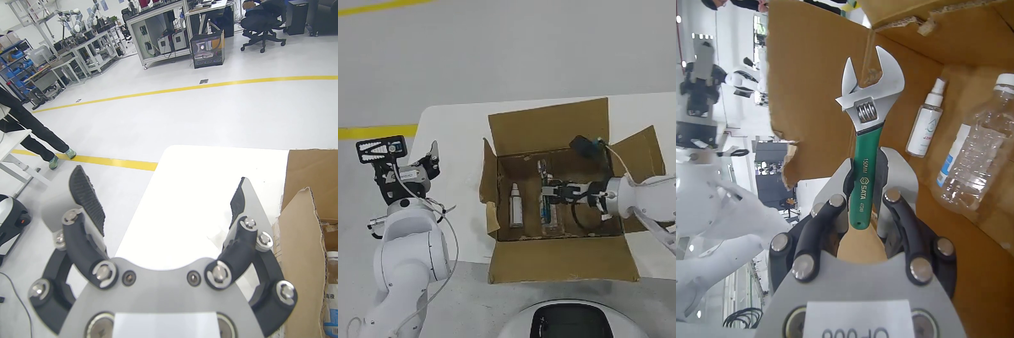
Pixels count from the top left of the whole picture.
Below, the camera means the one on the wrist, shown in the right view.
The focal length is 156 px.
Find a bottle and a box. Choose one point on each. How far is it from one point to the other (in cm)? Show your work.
Bottle: at (980, 148), depth ≈ 18.4 cm
Box: at (1005, 248), depth ≈ 19.7 cm
Offset across the image ≈ 14.5 cm
Depth offset = 19.7 - 18.4 = 1.3 cm
Straight-line distance = √(offset across the image² + depth offset²) = √(14.5² + 1.3²) = 14.6 cm
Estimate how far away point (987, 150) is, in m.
0.181
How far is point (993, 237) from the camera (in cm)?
21.1
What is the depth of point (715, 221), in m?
0.272
